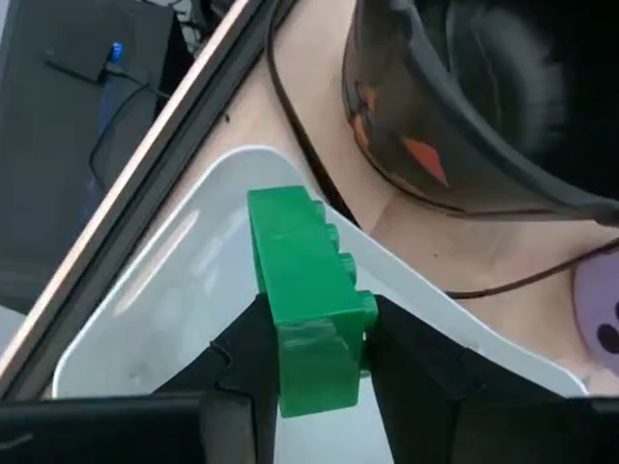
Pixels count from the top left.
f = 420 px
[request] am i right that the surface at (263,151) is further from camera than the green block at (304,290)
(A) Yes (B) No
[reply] A
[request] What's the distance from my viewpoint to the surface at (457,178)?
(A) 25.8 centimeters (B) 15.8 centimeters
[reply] B
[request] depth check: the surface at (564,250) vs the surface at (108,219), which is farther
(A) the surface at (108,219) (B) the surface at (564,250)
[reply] B
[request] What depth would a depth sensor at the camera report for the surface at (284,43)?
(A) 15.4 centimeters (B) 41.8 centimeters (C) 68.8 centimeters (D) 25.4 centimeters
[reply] D
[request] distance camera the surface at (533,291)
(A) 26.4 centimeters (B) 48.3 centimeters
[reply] A
